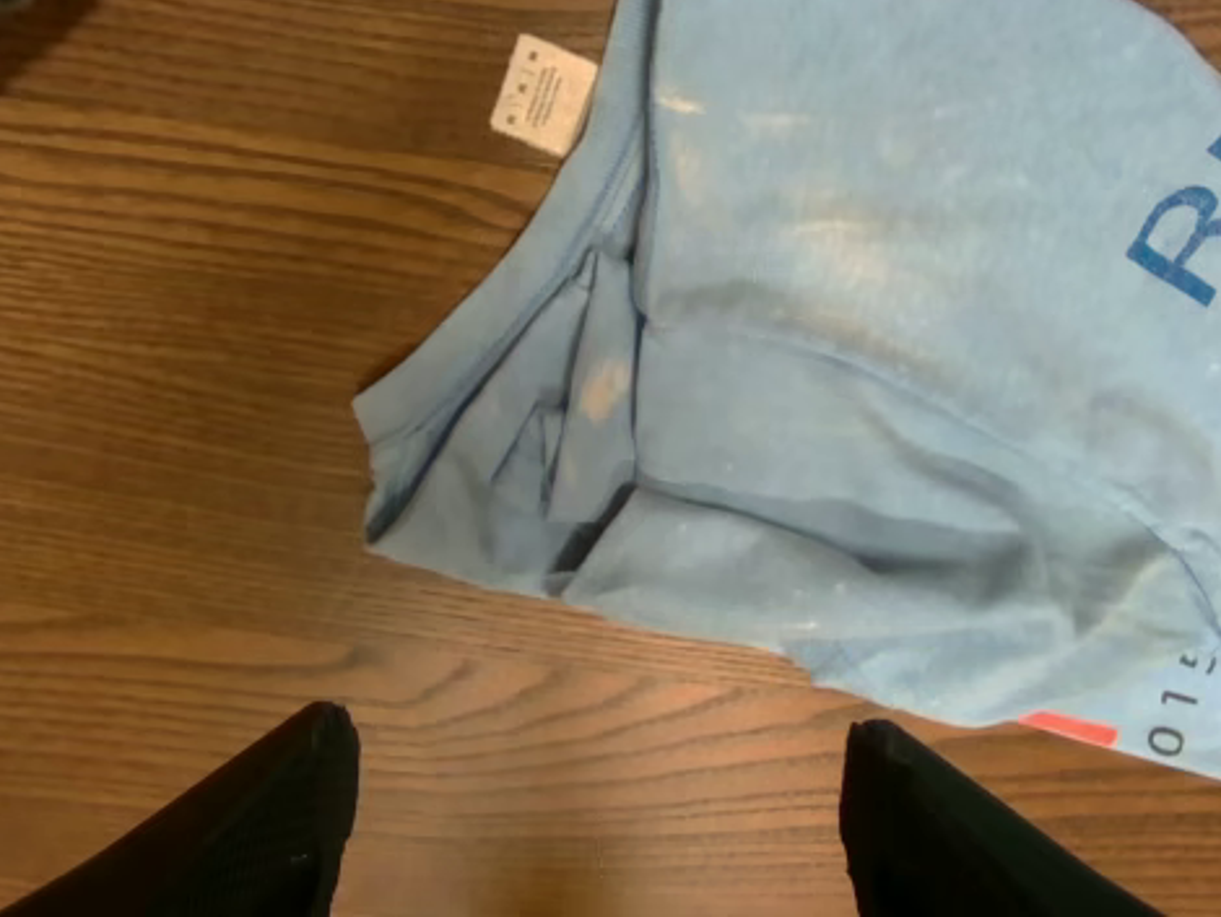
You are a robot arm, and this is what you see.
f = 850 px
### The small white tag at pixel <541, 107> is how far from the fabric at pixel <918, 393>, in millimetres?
141 millimeters.

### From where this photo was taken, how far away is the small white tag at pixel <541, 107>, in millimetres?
235 millimeters.

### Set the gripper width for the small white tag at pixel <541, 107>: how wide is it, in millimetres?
23 millimeters.

